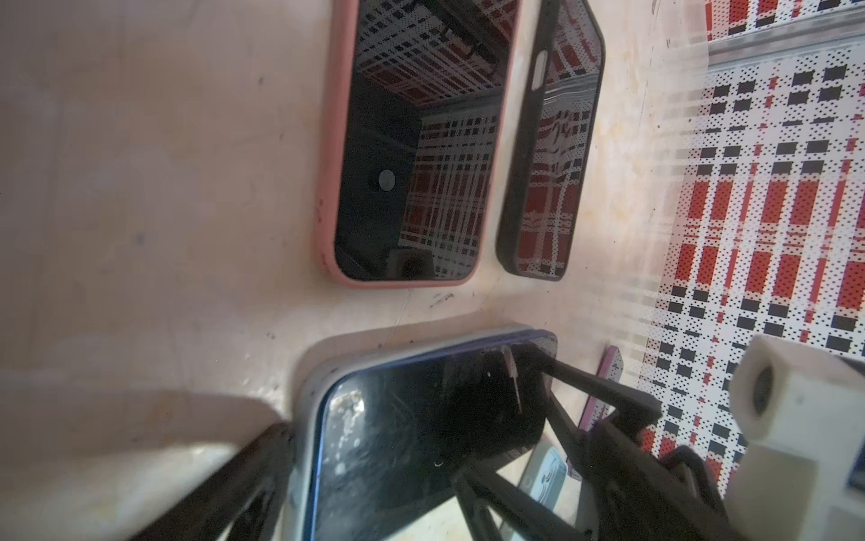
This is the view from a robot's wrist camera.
[request] Is the pink case seen at <343, 30> positioned to the left of the end effector? Answer yes or no.
[reply] yes
[request] up or down in the image to move the gripper away from the pink case seen at <343, 30>?
[reply] down
